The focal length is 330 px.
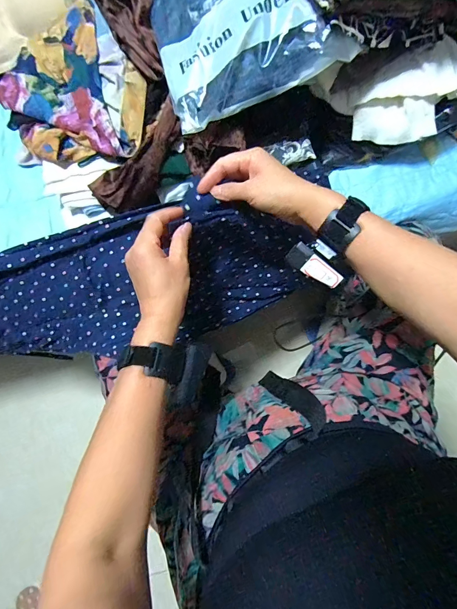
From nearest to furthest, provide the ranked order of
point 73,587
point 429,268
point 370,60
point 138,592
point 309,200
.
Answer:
point 73,587
point 138,592
point 429,268
point 309,200
point 370,60

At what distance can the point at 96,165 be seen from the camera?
0.502 m

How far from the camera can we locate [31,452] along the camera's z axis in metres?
0.975

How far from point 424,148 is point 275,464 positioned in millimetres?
547

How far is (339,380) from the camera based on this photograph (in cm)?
51.4

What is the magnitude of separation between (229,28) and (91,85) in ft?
0.702

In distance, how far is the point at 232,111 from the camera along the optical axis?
431 millimetres

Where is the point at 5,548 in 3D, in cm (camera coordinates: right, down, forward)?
(-61.1, 66.8, 94.5)

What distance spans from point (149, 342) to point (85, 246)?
0.836ft

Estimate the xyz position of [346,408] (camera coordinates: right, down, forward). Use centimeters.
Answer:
(13.8, 12.0, 38.7)

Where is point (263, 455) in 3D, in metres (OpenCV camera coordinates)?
(0.038, 0.161, 0.359)

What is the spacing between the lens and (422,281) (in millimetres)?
310

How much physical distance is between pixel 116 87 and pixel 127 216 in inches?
7.01

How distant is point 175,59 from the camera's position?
426mm

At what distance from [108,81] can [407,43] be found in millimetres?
409

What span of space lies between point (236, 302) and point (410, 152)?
38.6 cm

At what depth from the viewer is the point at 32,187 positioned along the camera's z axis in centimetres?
55.9

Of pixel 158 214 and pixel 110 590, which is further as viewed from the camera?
pixel 158 214

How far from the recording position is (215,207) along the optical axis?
1.378ft

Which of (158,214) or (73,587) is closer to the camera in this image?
(73,587)

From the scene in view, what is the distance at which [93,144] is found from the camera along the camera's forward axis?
0.483m

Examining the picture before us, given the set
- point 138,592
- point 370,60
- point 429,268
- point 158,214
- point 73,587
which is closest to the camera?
point 73,587

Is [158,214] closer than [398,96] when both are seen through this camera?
Yes
